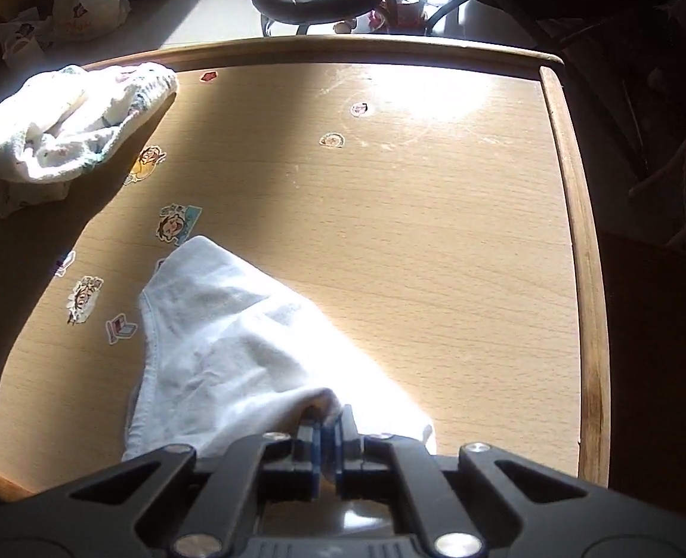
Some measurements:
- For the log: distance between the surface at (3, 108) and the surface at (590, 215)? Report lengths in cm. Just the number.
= 43.9
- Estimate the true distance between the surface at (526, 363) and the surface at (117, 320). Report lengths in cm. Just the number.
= 22.0
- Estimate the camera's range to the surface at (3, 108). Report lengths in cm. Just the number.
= 26.9
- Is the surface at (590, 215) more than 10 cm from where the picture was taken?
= yes
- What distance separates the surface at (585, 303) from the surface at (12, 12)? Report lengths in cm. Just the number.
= 230.7
